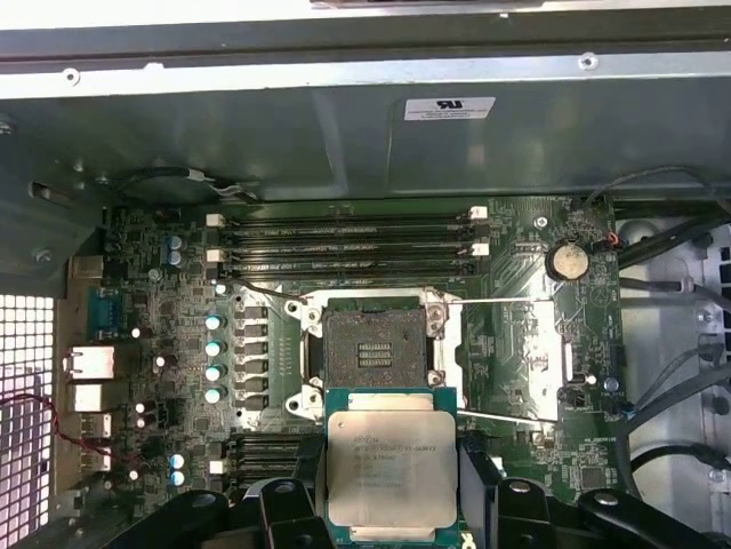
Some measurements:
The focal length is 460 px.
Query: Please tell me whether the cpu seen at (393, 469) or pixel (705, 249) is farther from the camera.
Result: Pixel (705, 249) lies farther out.
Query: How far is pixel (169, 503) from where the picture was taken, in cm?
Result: Maybe 10.4 centimetres.
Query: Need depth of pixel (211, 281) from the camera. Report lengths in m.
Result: The depth is 0.253 metres.
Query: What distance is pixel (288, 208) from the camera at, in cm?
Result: About 26.9 centimetres.
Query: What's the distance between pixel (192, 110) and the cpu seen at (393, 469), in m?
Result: Straight line: 0.140 metres.
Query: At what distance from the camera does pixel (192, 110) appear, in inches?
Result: About 6.1 inches.
